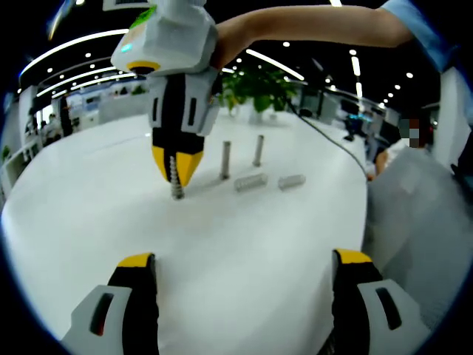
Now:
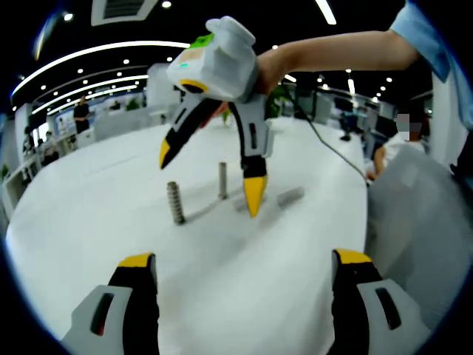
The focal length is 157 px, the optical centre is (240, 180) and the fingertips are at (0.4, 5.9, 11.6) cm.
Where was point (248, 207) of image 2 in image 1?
[248, 188]
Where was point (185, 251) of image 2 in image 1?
[182, 229]
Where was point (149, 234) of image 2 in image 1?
[147, 214]
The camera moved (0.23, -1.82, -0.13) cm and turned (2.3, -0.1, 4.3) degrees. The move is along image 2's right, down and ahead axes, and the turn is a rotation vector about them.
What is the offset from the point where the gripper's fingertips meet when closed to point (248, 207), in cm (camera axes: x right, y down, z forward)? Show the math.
Same point in image 1: (248, 188)
Lens distortion: small
Without the rotation = (248, 188) rotated by (-2.3, 0.1, -4.3) degrees = (249, 194)
Disparity in y = 194 − 207 = -13 px
Pixels from centre = 194 − 180 = 14 px
Depth = (focal length × move down − pixels from centre × move ahead) ÷ disparity = (157 × (-1.82) − 14 × (-0.13)) ÷ (-13) = (-285.74 − (-1.82)) ÷ (-13) = -283.92 ÷ (-13) = 21.8 cm
Right of the camera = (x − centre x) × depth ÷ focal length = (248 − 240) × 21.8 ÷ 157 = 1.1 cm
Down from the camera = (y − centre y) × depth ÷ focal length = (207 − 180) × 21.8 ÷ 157 = 3.7 cm
From the fingertips = (right, down, depth) − fingertips = (1.1, 3.7, 21.8) − (0.4, 5.9, 11.6) = (0.7, -2.2, 10.2) cm
Between the fingers? no
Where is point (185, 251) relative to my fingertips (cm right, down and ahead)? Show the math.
Same point in image 1: (182, 229)
Lens distortion: too large to triangulate
Depth by eye ≈ 15.4 cm
Right of the camera ≈ -6.2 cm
Down from the camera ≈ 7.8 cm
From the fingertips = (right, down, depth) − fingertips = (-6.2, 7.8, 15.4) − (0.4, 5.9, 11.6) = (-6.6, 1.9, 3.8) cm
Between the fingers? no
